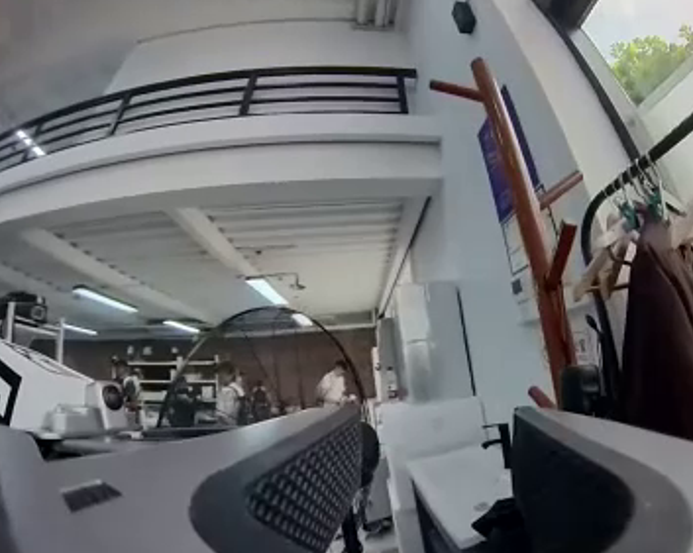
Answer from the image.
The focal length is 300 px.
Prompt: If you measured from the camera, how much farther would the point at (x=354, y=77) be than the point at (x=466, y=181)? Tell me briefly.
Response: 0.91 metres behind.

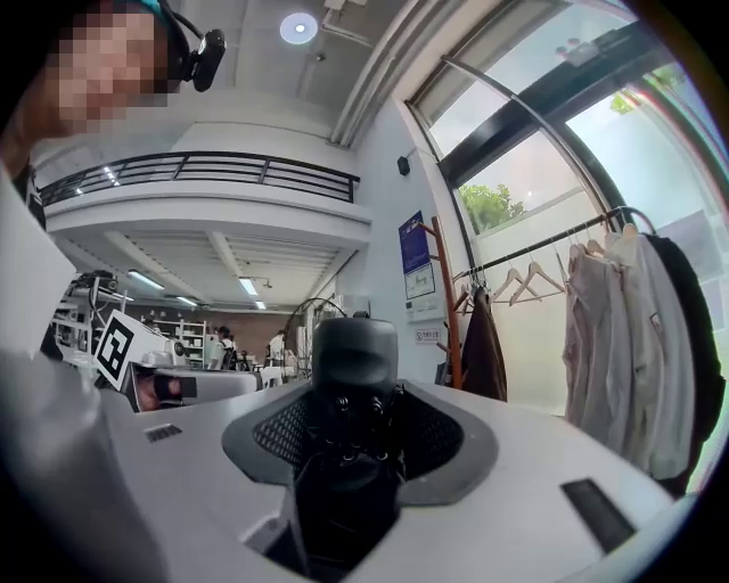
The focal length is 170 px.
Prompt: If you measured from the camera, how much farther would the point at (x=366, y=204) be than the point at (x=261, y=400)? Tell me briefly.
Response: 2.09 metres behind.

